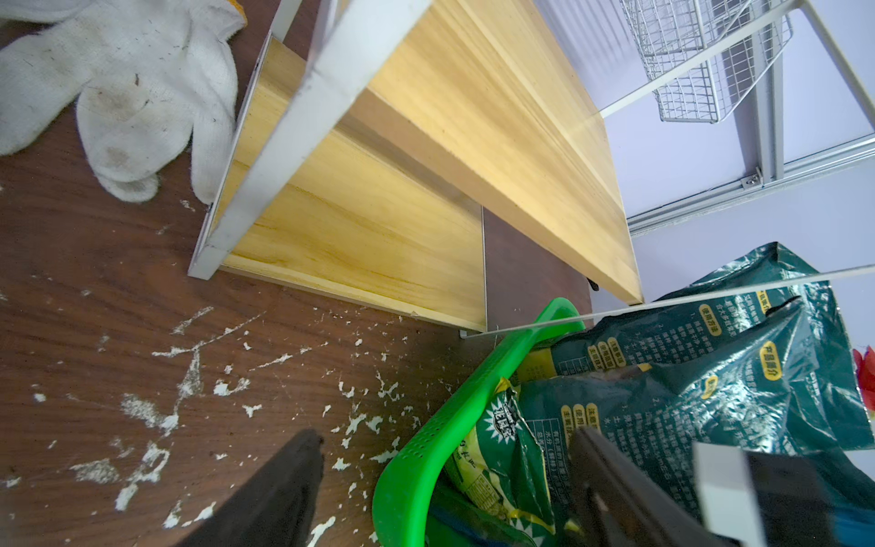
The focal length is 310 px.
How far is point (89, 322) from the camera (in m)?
0.173
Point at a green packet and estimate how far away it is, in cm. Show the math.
Pixel: (496, 470)
Endpoints: (462, 493), (543, 455)
Size in pixels = sqrt((543 - 462)^2 + (493 - 455)^2) = 89 px
Real size ≈ 7.0 cm
Distance = focal length * real size / size in pixels = 310 * 7.0 / 89 = 24.4 cm
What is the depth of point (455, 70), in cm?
12.1
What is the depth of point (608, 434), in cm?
22.6
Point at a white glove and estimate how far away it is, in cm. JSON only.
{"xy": [138, 54], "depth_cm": 20.4}
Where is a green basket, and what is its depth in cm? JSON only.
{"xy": [405, 485], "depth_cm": 20.0}
